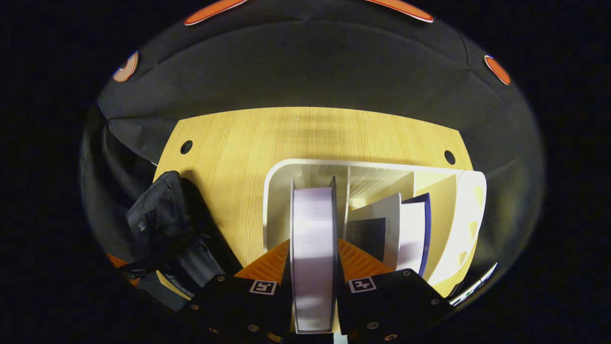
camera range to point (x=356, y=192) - 25.4 cm.
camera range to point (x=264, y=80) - 27.6 cm.
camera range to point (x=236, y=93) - 31.7 cm.
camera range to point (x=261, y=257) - 10.5 cm.
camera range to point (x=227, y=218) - 31.0 cm.
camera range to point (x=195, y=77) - 22.3 cm.
